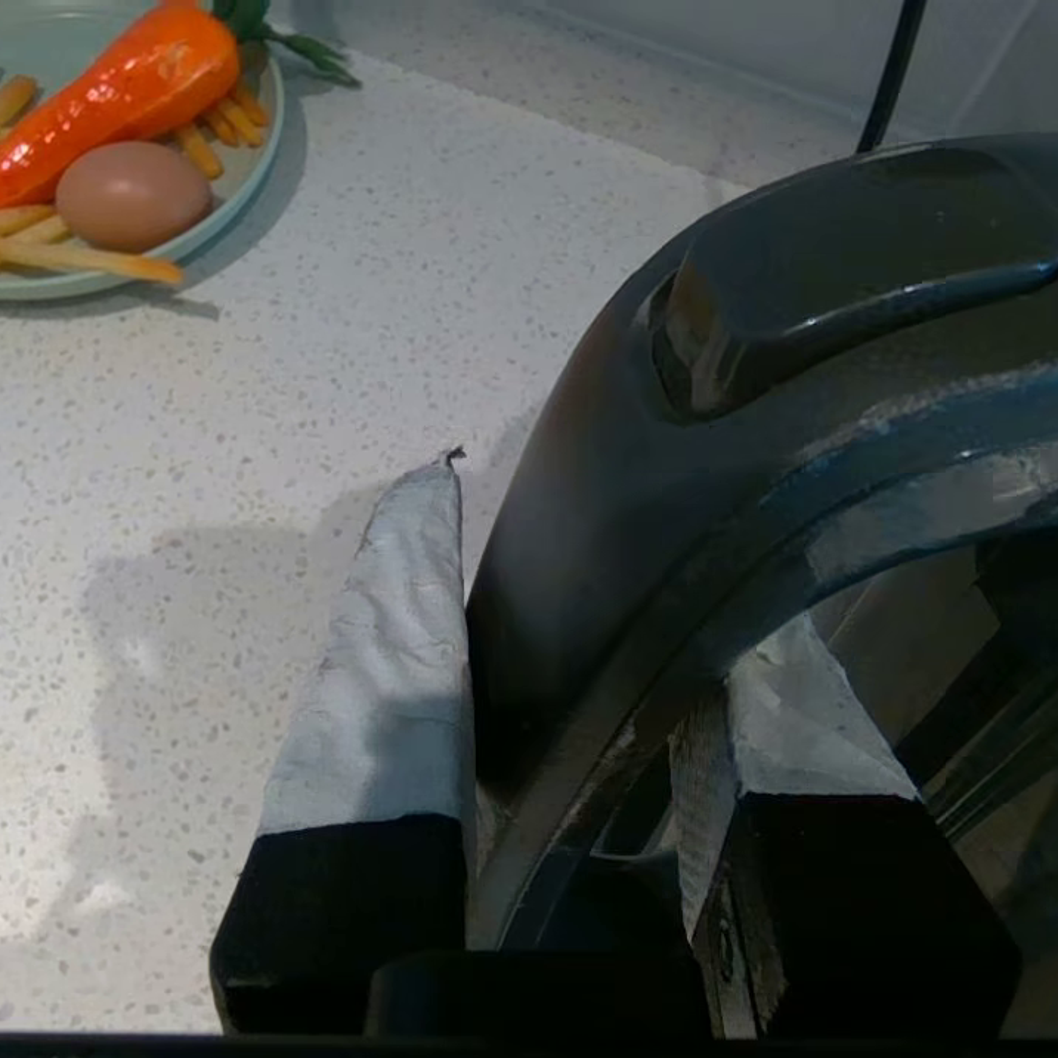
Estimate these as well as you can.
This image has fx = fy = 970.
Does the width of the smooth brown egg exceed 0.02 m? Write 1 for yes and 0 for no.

1

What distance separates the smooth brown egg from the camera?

Along the camera's viewing axis, the smooth brown egg is 0.374 m out.

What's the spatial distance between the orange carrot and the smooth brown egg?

The 3D distance between the orange carrot and the smooth brown egg comes to 0.055 m.

